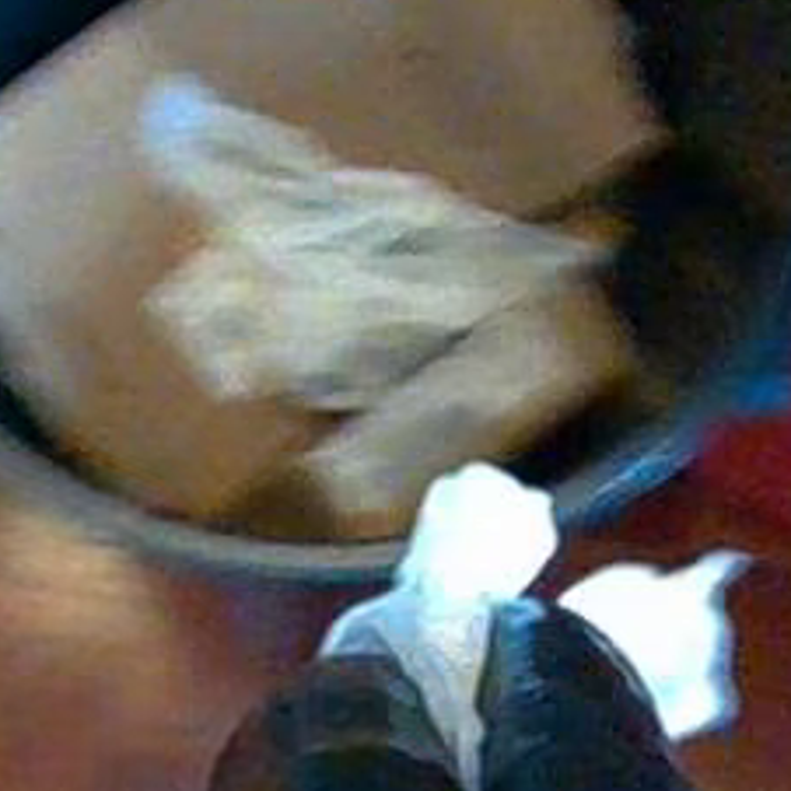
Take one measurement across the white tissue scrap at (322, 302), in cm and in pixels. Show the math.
Physical span ≈ 8.7 cm
Opposite edges: (285, 393), (375, 173)
Apparent span = √((375 - 285)² + (393 - 173)²) = 238 px
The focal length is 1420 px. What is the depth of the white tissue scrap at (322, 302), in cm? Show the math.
Distance = focal length × physical span / apparent span = 1420 × 8.7 / 238 = 51.9 cm
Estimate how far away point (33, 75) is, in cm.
48.5
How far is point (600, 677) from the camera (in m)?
0.084
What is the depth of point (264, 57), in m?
0.505
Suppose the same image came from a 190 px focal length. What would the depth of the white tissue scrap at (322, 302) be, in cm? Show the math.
Distance = focal length × physical span / apparent span = 190 × 8.7 / 238 = 6.9 cm
